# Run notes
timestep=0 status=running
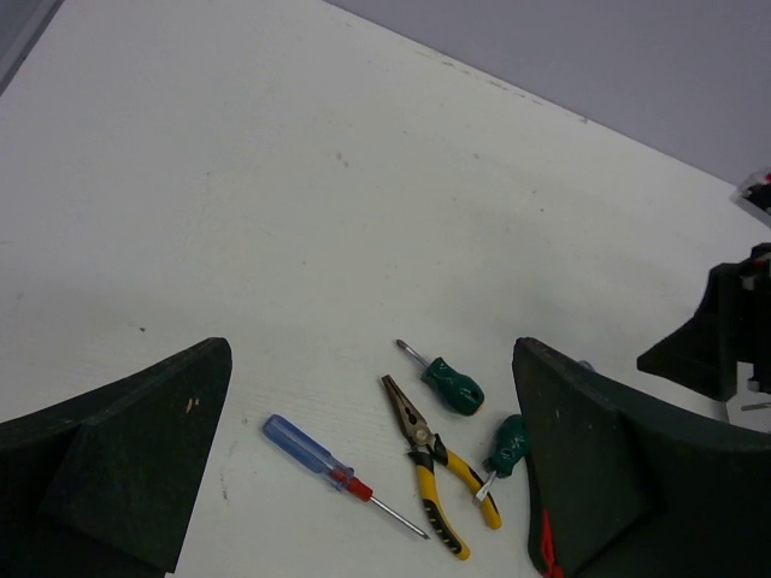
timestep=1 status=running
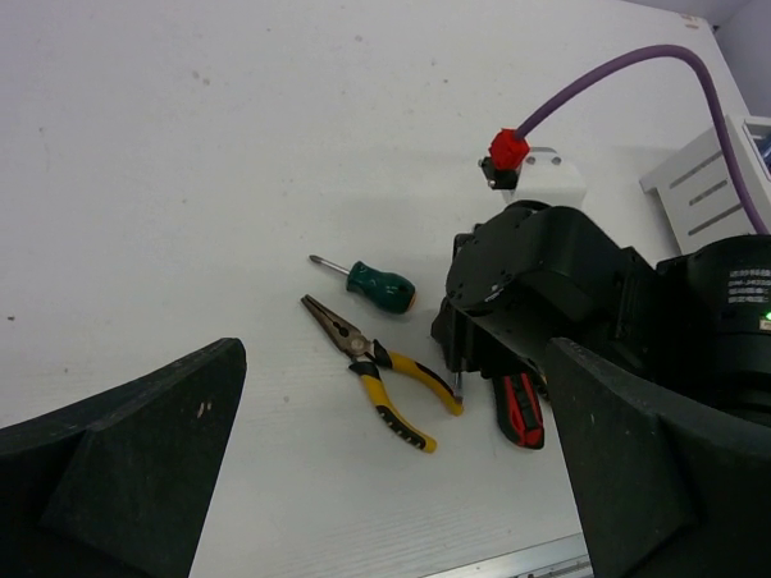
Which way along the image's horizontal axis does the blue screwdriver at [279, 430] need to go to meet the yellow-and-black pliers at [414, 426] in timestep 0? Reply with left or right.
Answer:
right
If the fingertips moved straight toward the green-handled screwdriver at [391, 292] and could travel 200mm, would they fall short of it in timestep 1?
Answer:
yes
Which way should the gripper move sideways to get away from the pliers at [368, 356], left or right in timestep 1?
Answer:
right
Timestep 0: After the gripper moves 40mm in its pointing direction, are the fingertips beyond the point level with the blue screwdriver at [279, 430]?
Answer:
no
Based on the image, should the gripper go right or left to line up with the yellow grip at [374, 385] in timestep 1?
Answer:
left
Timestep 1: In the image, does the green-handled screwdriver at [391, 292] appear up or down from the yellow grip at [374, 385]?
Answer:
up
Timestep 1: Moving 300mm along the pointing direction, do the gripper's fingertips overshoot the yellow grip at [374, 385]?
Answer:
yes
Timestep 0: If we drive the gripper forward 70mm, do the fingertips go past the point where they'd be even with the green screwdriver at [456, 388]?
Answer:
no
